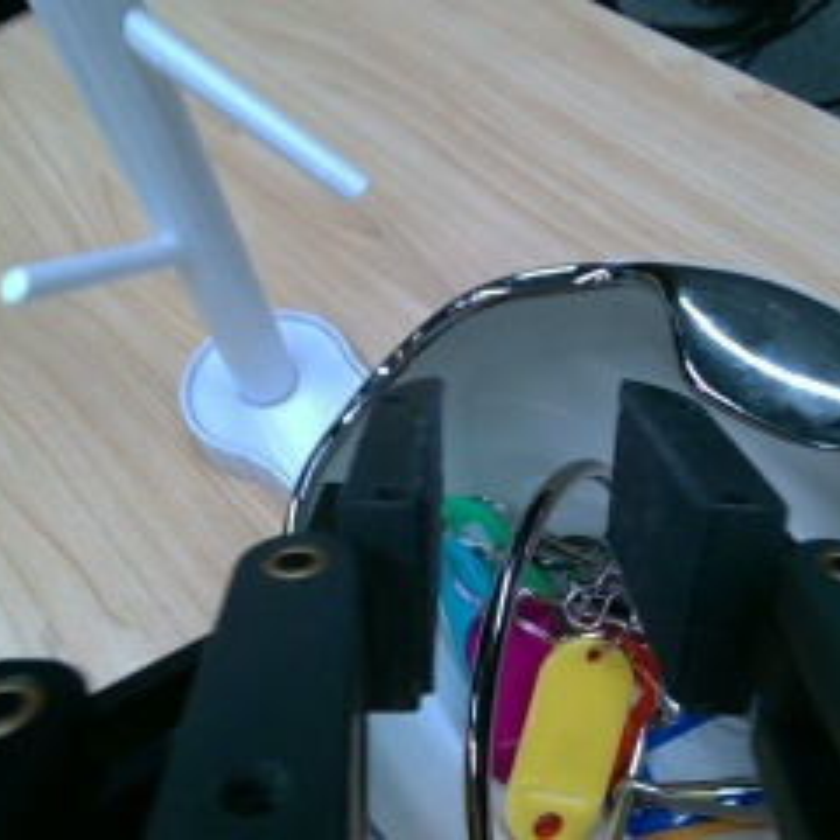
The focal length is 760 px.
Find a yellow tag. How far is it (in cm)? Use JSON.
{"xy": [586, 684], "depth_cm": 16.0}
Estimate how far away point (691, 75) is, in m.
0.337
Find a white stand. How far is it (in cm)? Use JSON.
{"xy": [274, 376], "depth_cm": 23.9}
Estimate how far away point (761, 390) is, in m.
0.116
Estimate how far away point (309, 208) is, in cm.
31.5
